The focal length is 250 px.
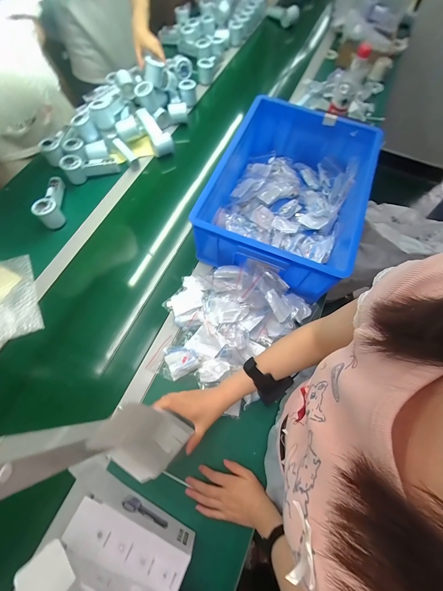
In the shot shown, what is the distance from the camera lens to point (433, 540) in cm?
11.8

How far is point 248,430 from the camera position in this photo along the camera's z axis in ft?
1.697

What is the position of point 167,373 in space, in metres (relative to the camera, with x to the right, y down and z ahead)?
(-0.120, 0.172, 0.558)

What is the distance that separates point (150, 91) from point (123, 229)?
1.529ft

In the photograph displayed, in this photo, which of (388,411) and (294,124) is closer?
(388,411)

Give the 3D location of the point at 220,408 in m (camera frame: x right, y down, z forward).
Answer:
(-0.001, 0.201, 0.447)

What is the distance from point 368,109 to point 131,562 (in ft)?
4.764

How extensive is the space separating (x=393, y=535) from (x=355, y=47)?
4.458 ft

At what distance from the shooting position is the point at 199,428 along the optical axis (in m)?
0.435

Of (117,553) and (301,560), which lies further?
(117,553)

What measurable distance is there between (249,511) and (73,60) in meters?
1.559

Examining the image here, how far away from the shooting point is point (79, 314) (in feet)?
3.025

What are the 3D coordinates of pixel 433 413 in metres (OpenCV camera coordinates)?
(0.127, 0.071, 0.151)

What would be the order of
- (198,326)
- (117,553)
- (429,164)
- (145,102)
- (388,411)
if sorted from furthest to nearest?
(429,164) > (145,102) > (198,326) > (117,553) > (388,411)

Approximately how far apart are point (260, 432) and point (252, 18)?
4.761 ft

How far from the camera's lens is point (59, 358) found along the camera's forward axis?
2.730 ft

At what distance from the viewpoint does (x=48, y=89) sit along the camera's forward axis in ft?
1.683

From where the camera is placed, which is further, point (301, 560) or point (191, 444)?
point (191, 444)

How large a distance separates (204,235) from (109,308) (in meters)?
0.644

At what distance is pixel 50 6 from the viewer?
87.2 cm

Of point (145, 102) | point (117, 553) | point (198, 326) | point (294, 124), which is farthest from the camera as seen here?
point (145, 102)

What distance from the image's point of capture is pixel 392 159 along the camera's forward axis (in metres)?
1.935

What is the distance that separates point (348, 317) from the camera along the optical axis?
14.25 inches
